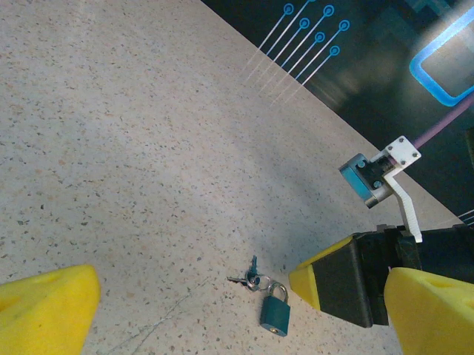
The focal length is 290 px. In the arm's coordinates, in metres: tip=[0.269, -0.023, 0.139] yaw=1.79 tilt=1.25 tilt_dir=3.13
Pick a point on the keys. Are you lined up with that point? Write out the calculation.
Keys: at (249, 278)
Where the gripper would land if it went straight down: (119, 344)
Offset right in the picture ≈ 0.098 m
Offset up in the picture ≈ 0.063 m
Picture right, in the arm's axes = (cos(yaw), sin(yaw)) = (cos(1.79), sin(1.79)) = (-0.217, 0.976)
Picture up, in the arm's axes = (-sin(yaw), cos(yaw)) = (-0.976, -0.217)
Move = offset right * picture right + offset up * picture up = 0.098 * (-0.217, 0.976) + 0.063 * (-0.976, -0.217) = (-0.083, 0.082) m
New position = tip + move = (0.269, -0.023) + (-0.083, 0.082) = (0.186, 0.059) m
Length of the move = sqrt((-0.083)^2 + 0.082^2) = 0.117 m
Lined up (within 0.02 m)? 0.117 >= 0.02, so no
